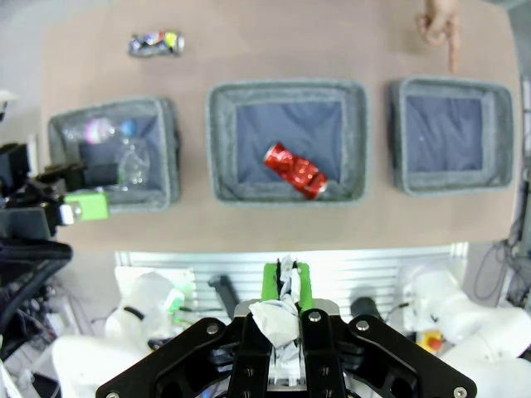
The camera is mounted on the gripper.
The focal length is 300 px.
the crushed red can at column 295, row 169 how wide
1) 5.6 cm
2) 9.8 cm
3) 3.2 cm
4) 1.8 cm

1

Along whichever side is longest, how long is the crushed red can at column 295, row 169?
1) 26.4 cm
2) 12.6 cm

2

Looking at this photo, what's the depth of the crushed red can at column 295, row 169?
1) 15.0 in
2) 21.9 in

2

